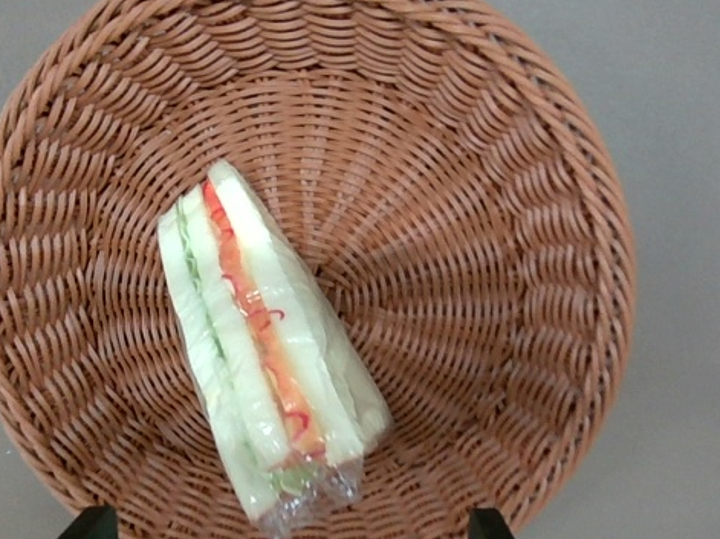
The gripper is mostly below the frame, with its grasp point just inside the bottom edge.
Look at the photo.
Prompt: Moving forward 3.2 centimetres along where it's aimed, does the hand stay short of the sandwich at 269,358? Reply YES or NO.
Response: YES

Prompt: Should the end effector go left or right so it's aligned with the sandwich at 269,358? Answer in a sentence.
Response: In the photo, the sandwich at 269,358 is found to the left of the gripper.

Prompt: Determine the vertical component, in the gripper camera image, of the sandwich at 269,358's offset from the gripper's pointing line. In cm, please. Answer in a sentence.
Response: In the tool frame, the up-or-down offset from the tool line to the sandwich at 269,358 is 3.3 centimetres up.

